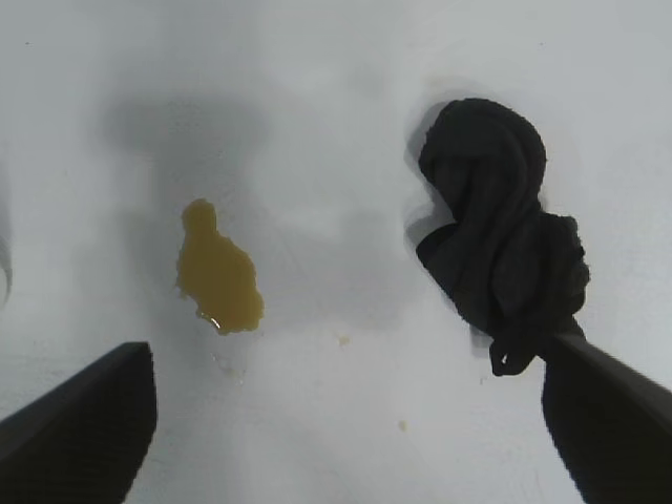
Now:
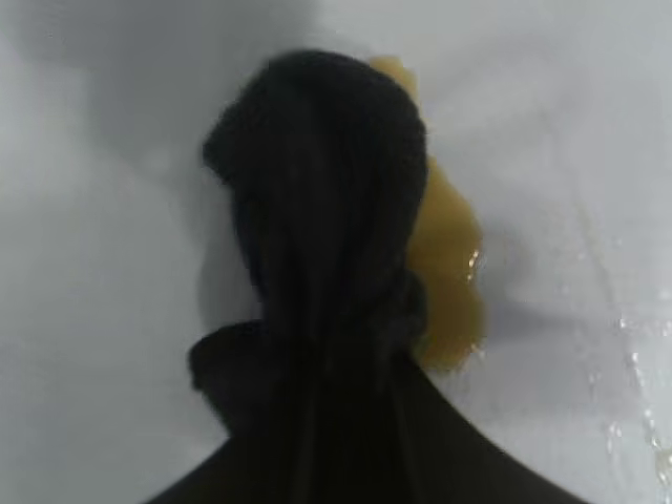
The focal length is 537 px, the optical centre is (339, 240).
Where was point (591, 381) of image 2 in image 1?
[301, 316]
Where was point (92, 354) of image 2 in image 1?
[73, 364]
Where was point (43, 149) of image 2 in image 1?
[36, 266]
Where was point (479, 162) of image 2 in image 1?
[235, 226]
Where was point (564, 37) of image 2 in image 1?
[258, 164]
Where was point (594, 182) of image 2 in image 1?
[283, 225]
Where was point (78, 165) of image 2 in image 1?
[53, 270]
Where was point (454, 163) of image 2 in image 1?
[224, 229]
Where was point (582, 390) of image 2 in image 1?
[298, 321]
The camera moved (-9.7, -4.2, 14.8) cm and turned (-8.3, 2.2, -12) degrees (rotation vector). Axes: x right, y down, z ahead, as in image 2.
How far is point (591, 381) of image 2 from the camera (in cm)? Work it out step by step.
In image 1: (301, 316)
Lens distortion: small
Without the rotation = (301, 316) rotated by (8.3, -2.2, 12) degrees = (274, 227)
Shift in x = 274 - 591 = -317 px
Pixels from centre = 274 - 339 = -65 px
Depth = (focal length × move right - pixels from centre × move ahead) / shift = (537 × (-9.7) - (-65) × 14.8) / (-317) = (-5208.9 - (-962)) / (-317) = -4246.9 / (-317) = 13.4 cm
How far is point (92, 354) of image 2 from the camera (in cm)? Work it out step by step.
In image 1: (73, 364)
Lens distortion: small
Without the rotation = (73, 364) rotated by (8.3, -2.2, 12) degrees = (39, 226)
Shift in y = 226 - 354 = -128 px
Pixels from centre = 226 - 240 = -14 px
Depth = (focal length × move down - pixels from centre × move ahead) / shift = (537 × (-4.2) - (-14) × 14.8) / (-128) = (-2255.4 - (-207.2)) / (-128) = -2048.2 / (-128) = 16.0 cm
